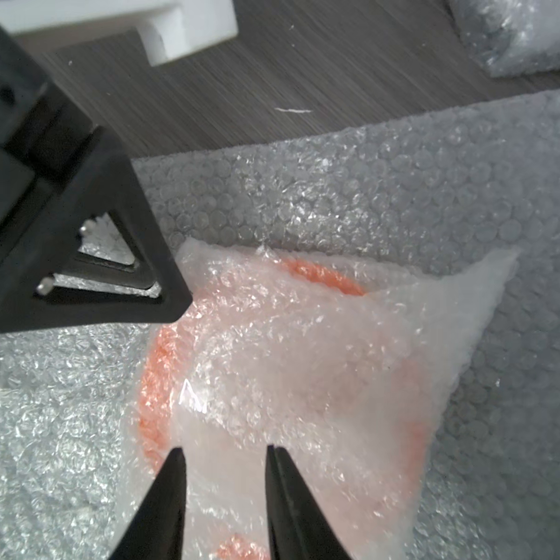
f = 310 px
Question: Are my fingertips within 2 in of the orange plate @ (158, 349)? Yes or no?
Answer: No

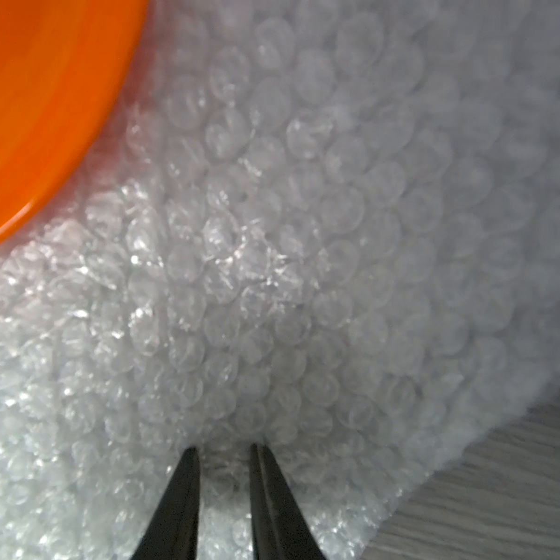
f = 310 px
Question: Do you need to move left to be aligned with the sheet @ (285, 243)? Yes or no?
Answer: No

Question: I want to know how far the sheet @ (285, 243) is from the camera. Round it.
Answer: Approx. 3 in

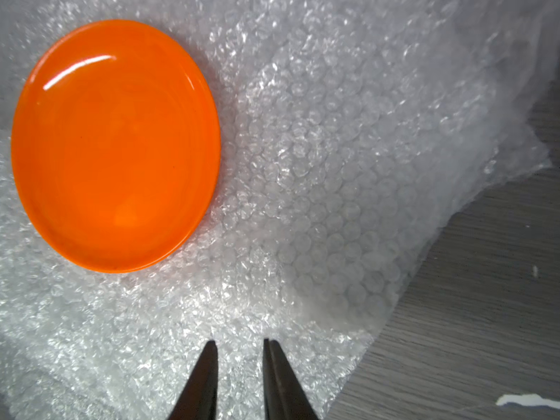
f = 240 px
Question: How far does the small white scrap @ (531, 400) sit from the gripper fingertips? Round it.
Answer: Approx. 7 in

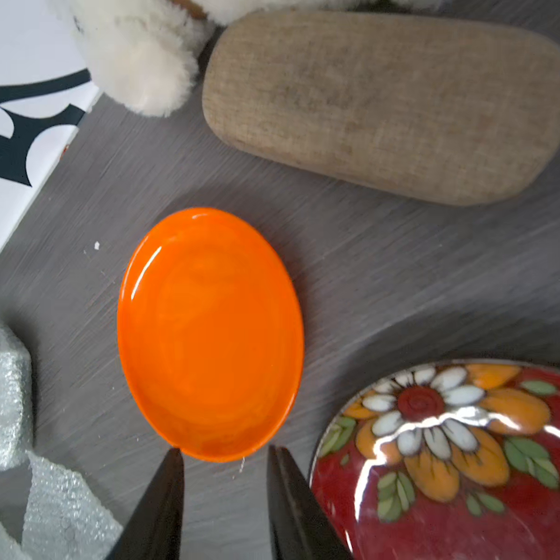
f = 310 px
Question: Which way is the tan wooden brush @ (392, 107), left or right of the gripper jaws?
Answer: Right

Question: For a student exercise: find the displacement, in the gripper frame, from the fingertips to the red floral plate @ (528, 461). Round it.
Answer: 4 in to the right, 1 in down, 1 in forward

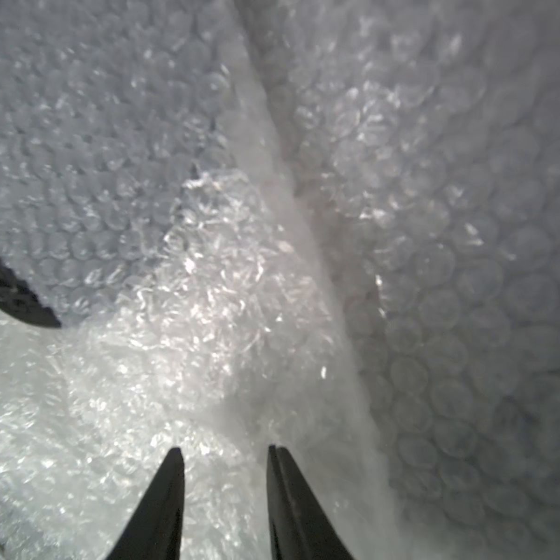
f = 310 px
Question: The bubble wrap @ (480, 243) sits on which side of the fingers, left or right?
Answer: Right

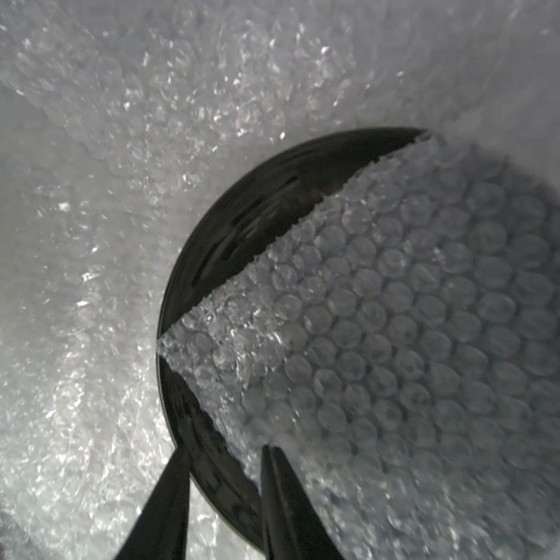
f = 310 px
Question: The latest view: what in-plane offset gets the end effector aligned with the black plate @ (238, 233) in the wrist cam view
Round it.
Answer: 0 in to the left, 2 in up

